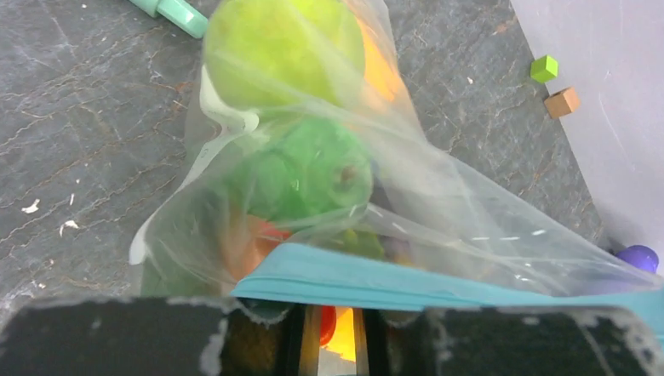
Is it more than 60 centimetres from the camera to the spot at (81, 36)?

No

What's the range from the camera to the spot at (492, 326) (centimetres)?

3.2

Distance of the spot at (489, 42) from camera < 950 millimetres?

Yes

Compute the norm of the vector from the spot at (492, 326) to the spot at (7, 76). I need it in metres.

0.336

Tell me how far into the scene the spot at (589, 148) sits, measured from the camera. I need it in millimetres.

530

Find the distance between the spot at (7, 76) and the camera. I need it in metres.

0.255

